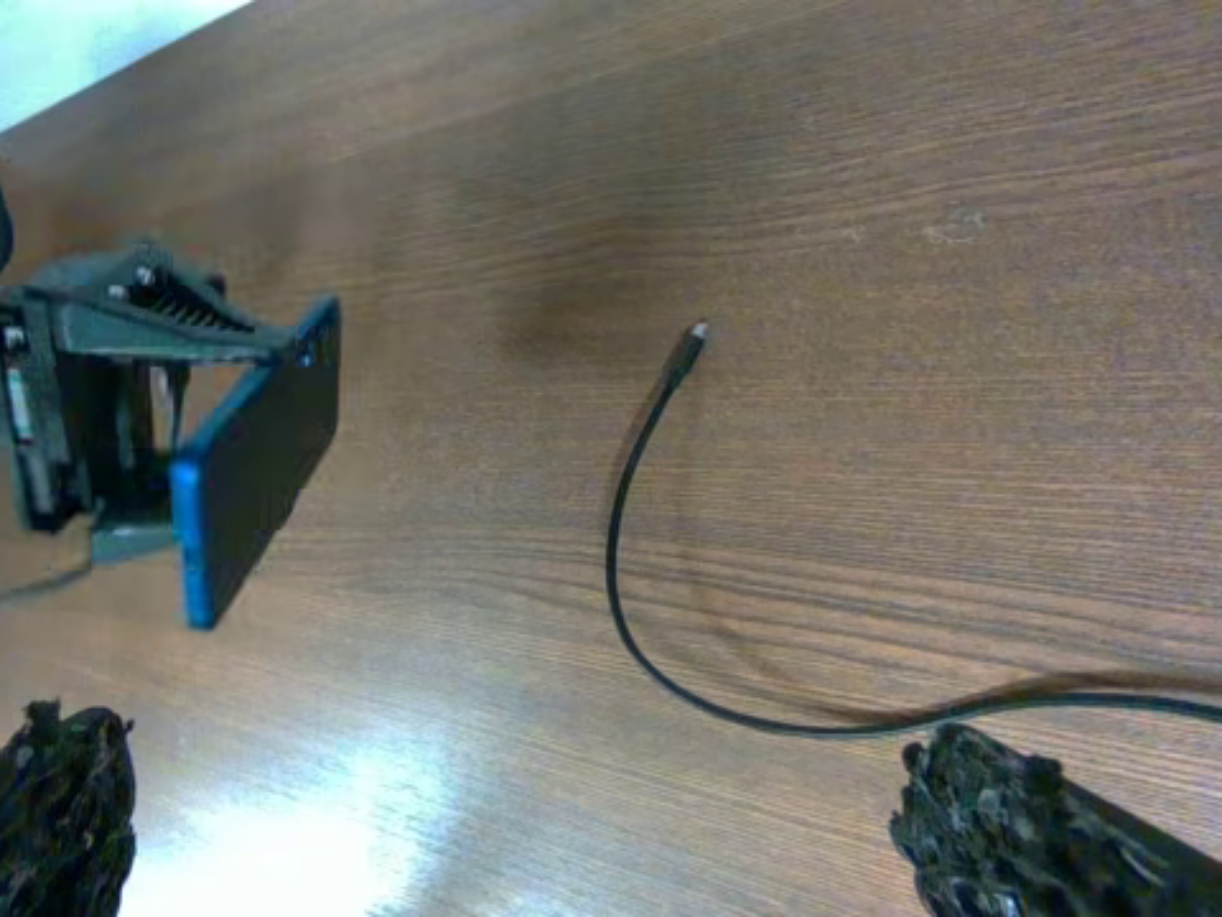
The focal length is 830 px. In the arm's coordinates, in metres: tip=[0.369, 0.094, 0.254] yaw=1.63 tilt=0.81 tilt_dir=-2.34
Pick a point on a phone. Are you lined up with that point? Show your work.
Phone: at (255, 469)
Where the gripper would land if it went straight down: (939, 629)
Offset right in the image ≈ -0.196 m
Offset up in the image ≈ 0.056 m
Image right, in the arm's axes = (cos(yaw), sin(yaw)) = (cos(1.63), sin(1.63)) = (-0.059, 0.998)
Image up, in the arm's axes = (-sin(yaw), cos(yaw)) = (-0.998, -0.059)
Move = offset right × image right + offset up × image up = -0.196 × (-0.059, 0.998) + 0.056 × (-0.998, -0.059) = (-0.044, -0.199) m
Target = tip + move = (0.369, 0.094) + (-0.044, -0.199) = (0.325, -0.105) m
Length of the move = √((-0.044)² + (-0.199)²) = 0.204 m
Lined up (within 0.02 m)? 0.204 ≥ 0.02, so no
